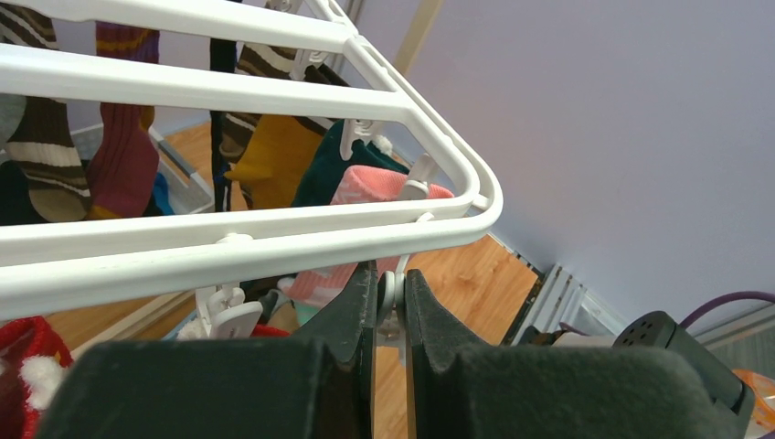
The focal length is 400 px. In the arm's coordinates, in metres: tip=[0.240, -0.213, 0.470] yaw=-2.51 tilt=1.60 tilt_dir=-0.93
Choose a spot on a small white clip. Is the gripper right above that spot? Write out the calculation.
Small white clip: pixel (388, 294)
Where the gripper would land: (392, 272)
Gap right in the picture ≈ -0.005 m
Gap up in the picture ≈ -0.016 m
Picture right, in the arm's axes = (cos(yaw), sin(yaw)) = (cos(-2.51), sin(-2.51)) = (-0.807, -0.590)
Picture up, in the arm's axes = (-sin(yaw), cos(yaw)) = (0.590, -0.807)
Move = gap right × picture right + gap up × picture up = -0.005 × (-0.807, -0.590) + (-0.016) × (0.590, -0.807) = (-0.005, 0.016) m
Goal = tip + move = (0.240, -0.213) + (-0.005, 0.016) = (0.235, -0.197) m
Length of the move = √((-0.005)² + 0.016²) = 0.017 m
Lined up (within 0.02 m)? 0.017 < 0.02, so yes
